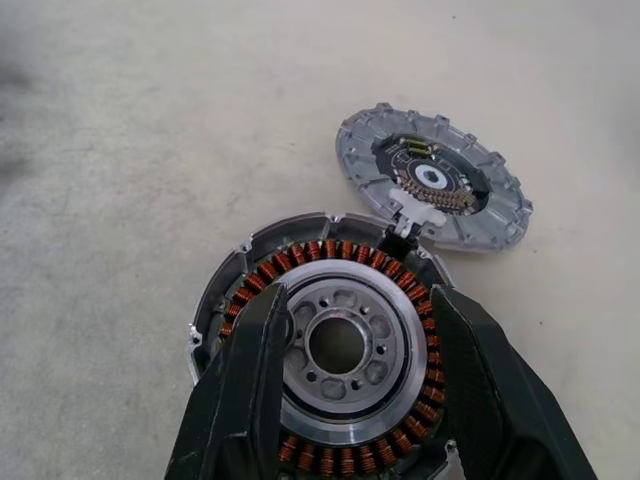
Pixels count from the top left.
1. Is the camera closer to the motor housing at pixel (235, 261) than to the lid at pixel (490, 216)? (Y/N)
Y
